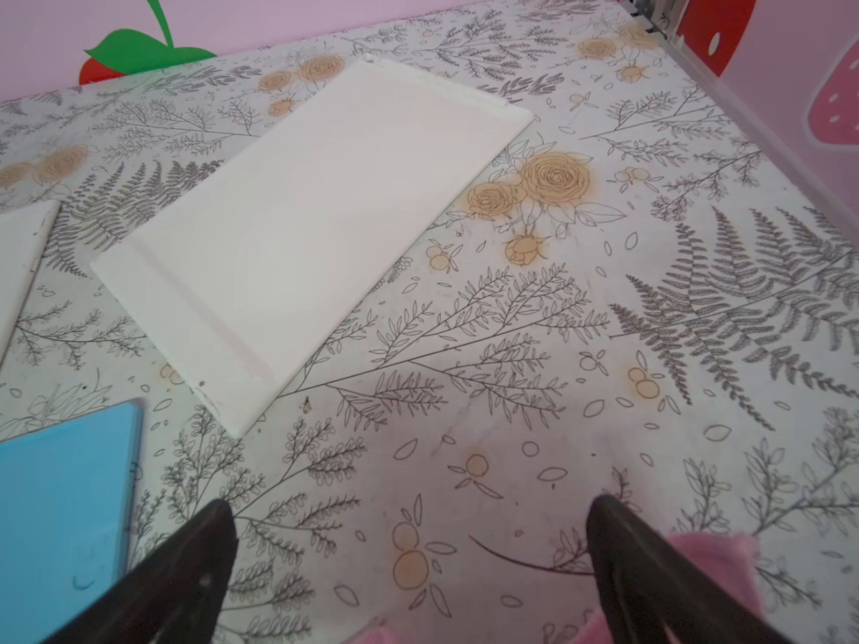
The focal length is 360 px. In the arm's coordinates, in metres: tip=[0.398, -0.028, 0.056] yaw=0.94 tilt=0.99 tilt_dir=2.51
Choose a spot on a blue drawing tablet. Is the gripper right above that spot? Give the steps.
Blue drawing tablet: pixel (16, 513)
Spot straight below the gripper: (411, 530)
Offset right in the image ≈ -0.165 m
Offset up in the image ≈ 0.005 m
Image right, in the arm's axes = (cos(yaw), sin(yaw)) = (cos(0.94), sin(0.94)) = (0.590, 0.808)
Image up, in the arm's axes = (-sin(yaw), cos(yaw)) = (-0.808, 0.590)
Move = offset right * image right + offset up * image up = -0.165 * (0.590, 0.808) + 0.005 * (-0.808, 0.590) = (-0.101, -0.130) m
Goal = tip + move = (0.398, -0.028) + (-0.101, -0.130) = (0.297, -0.158) m
Distance to move = sqrt((-0.101)^2 + (-0.130)^2) = 0.165 m
Lined up (within 0.02 m)? 0.165 >= 0.02, so no
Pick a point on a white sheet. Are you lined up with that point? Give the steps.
White sheet: pixel (239, 278)
Spot straight below the gripper: (411, 530)
Offset right in the image ≈ -0.094 m
Offset up in the image ≈ 0.111 m
Image right, in the arm's axes = (cos(yaw), sin(yaw)) = (cos(0.94), sin(0.94)) = (0.590, 0.808)
Image up, in the arm's axes = (-sin(yaw), cos(yaw)) = (-0.808, 0.590)
Move = offset right * image right + offset up * image up = -0.094 * (0.590, 0.808) + 0.111 * (-0.808, 0.590) = (-0.145, -0.010) m
Goal = tip + move = (0.398, -0.028) + (-0.145, -0.010) = (0.253, -0.038) m
Distance to move = sqrt((-0.145)^2 + (-0.010)^2) = 0.145 m
Lined up (within 0.02 m)? 0.145 >= 0.02, so no
